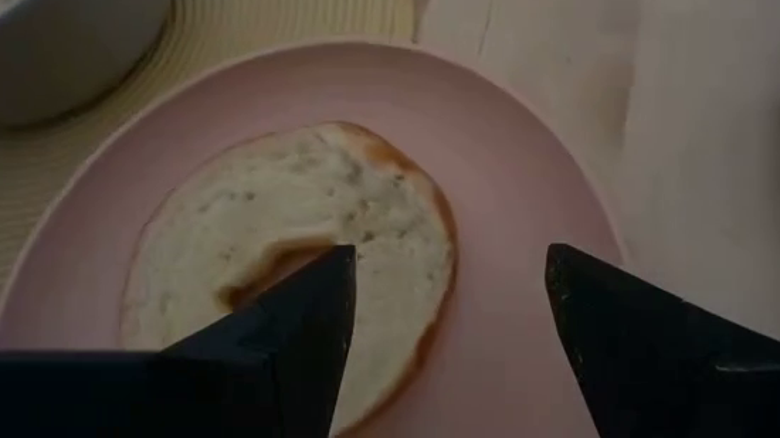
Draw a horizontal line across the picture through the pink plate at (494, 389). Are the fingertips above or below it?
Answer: above
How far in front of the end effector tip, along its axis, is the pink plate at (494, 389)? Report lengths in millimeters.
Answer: 18 mm
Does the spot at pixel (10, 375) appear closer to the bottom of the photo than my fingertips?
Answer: yes
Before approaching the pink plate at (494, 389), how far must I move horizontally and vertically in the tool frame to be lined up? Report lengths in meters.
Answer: right 0.014 m, down 0.054 m
